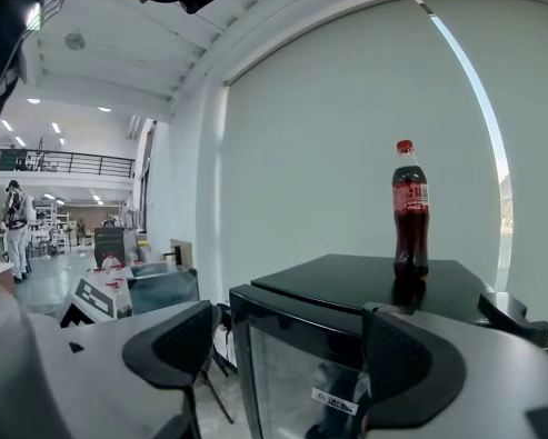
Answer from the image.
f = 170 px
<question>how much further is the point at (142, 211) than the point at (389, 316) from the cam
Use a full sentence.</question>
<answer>Relative to the point at (389, 316), the point at (142, 211) is further back by 4210 mm.</answer>
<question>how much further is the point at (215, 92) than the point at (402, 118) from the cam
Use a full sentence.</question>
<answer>Relative to the point at (402, 118), the point at (215, 92) is further back by 786 mm.</answer>
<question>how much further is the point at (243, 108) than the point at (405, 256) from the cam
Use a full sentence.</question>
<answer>Relative to the point at (405, 256), the point at (243, 108) is further back by 959 mm.</answer>
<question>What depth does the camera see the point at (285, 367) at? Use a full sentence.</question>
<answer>The point at (285, 367) has a depth from the camera of 167 mm.</answer>
